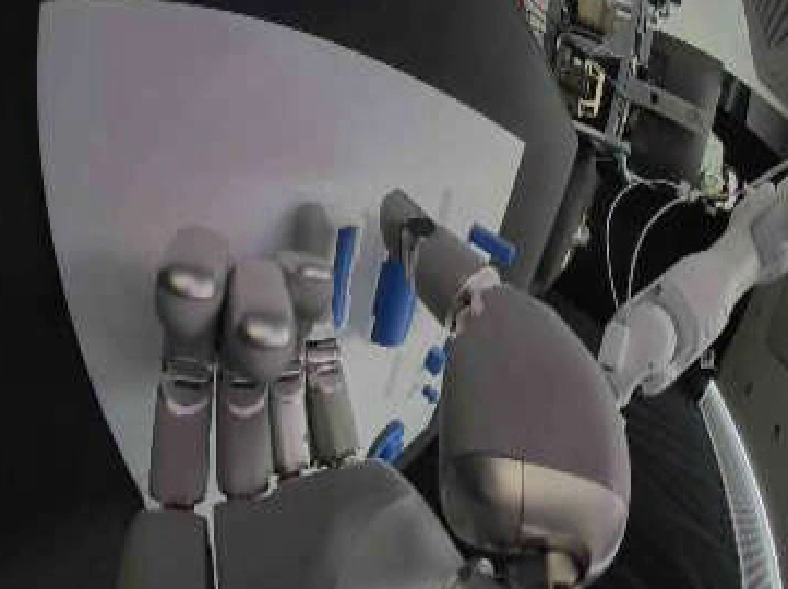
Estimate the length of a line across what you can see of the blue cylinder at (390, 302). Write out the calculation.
Actual span ≈ 2.5 cm
Edge pixels: (373, 299), (414, 307)
Span in pixels = √((414 - 373)² + (307 - 299)²) = 42 px
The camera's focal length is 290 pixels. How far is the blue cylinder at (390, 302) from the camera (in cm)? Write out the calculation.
Depth = focal length · actual span / span in pixels = 290 · 2.5 / 42 = 17.3 cm
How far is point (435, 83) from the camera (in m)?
0.160
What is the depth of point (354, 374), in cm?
22.9
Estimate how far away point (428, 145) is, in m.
0.177
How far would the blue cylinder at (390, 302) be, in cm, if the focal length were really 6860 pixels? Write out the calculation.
Depth = focal length · actual span / span in pixels = 6860 · 2.5 / 42 = 408.3 cm
